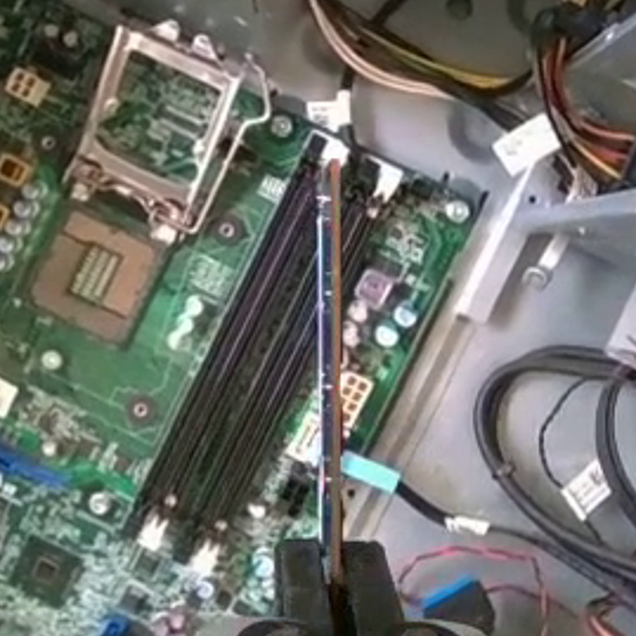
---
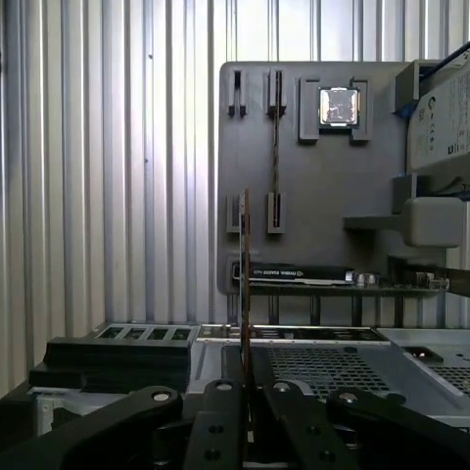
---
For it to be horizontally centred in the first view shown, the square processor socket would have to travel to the right.
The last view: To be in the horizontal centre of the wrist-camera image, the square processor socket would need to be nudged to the left.
